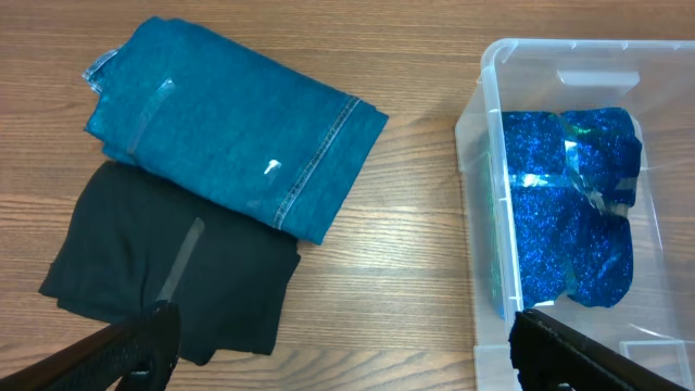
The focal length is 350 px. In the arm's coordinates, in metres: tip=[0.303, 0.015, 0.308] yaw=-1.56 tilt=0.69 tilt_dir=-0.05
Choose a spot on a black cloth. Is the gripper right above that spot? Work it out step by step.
Black cloth: pixel (136, 215)
Going straight down, the gripper lands at: (333, 288)
Error right in the picture ≈ -0.210 m
Error up in the picture ≈ 0.073 m
Picture right, in the arm's axes = (cos(yaw), sin(yaw)) = (cos(-1.56), sin(-1.56)) = (0.011, -1.000)
Picture up, in the arm's axes = (-sin(yaw), cos(yaw)) = (1.000, 0.011)
Move = error right × picture right + error up × picture up = -0.210 × (0.011, -1.000) + 0.073 × (1.000, 0.011) = (0.071, 0.211) m
Target = tip + move = (0.303, 0.015) + (0.071, 0.211) = (0.374, 0.226) m
Length of the move = √(0.071² + 0.211²) = 0.223 m
Lined up (within 0.02 m)? 0.223 ≥ 0.02, so no
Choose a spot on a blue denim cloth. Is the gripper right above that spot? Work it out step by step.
Blue denim cloth: pixel (209, 115)
Going straight down, the gripper lands at: (333, 288)
Error right in the picture ≈ -0.139 m
Error up in the picture ≈ 0.183 m
Picture right, in the arm's axes = (cos(yaw), sin(yaw)) = (cos(-1.56), sin(-1.56)) = (0.011, -1.000)
Picture up, in the arm's axes = (-sin(yaw), cos(yaw)) = (1.000, 0.011)
Move = error right × picture right + error up × picture up = -0.139 × (0.011, -1.000) + 0.183 × (1.000, 0.011) = (0.181, 0.141) m
Target = tip + move = (0.303, 0.015) + (0.181, 0.141) = (0.484, 0.156) m
Length of the move = √(0.181² + 0.141²) = 0.229 m
Lined up (within 0.02 m)? 0.229 ≥ 0.02, so no
